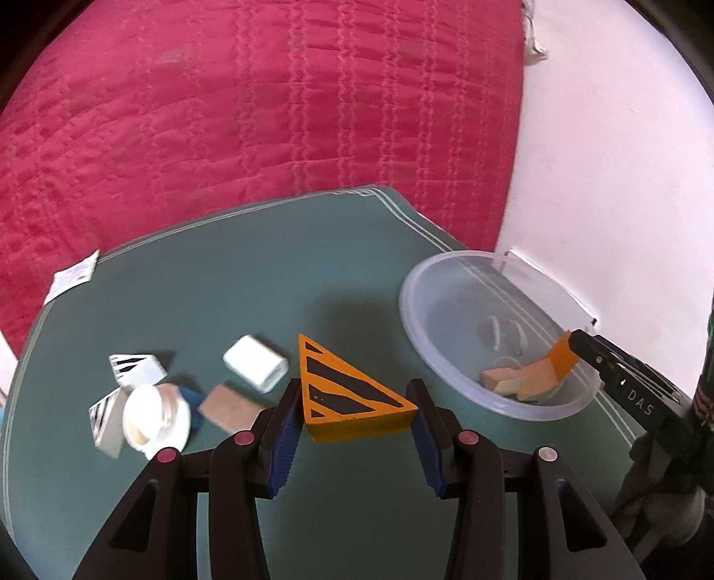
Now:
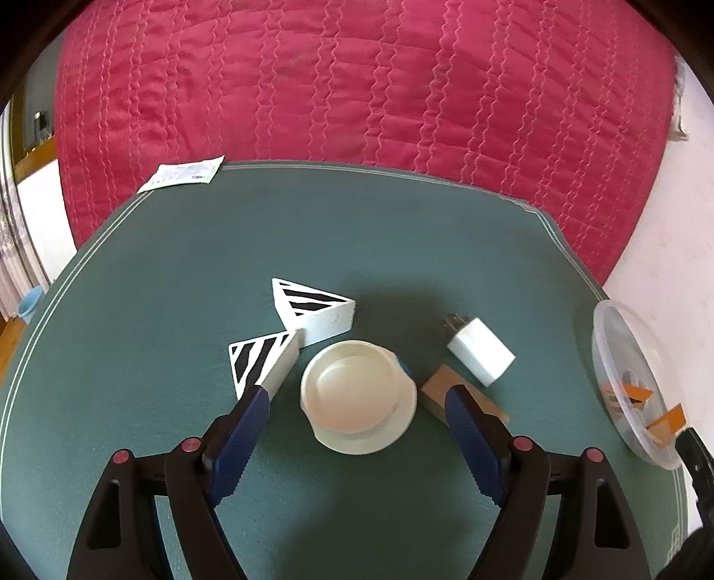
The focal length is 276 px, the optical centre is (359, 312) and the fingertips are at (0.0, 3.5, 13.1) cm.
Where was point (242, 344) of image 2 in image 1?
[96, 405]
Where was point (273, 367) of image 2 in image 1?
[111, 416]
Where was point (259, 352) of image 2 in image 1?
[103, 408]
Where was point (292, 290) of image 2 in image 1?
[120, 360]
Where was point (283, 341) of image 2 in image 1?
[114, 397]
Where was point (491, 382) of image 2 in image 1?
[262, 387]
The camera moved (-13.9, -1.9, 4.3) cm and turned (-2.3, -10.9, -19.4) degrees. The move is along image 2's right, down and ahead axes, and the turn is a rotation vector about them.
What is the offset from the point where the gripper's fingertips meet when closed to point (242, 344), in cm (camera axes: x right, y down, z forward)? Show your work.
Same point in image 1: (96, 405)
Lens distortion: too large to triangulate
Depth by eye ~ 14.1 cm
Right of the camera ~ -6.4 cm
Down from the camera ~ 1.7 cm
Offset = (right, down, depth) - fingertips = (-6.4, 1.7, 14.1) - (0.0, 3.5, 13.1) = (-6.4, -1.8, 1.0) cm
Would the fingertips close on that exact spot? no
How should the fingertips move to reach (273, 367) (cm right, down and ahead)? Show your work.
Same point in image 1: (111, 416)
Lens distortion: too large to triangulate
Depth by eye ~ 13.8 cm
Right of the camera ~ -4.5 cm
Down from the camera ~ 2.9 cm
Offset = (right, down, depth) - fingertips = (-4.5, 2.9, 13.8) - (0.0, 3.5, 13.1) = (-4.5, -0.6, 0.7) cm
Would the fingertips close on that exact spot? maybe
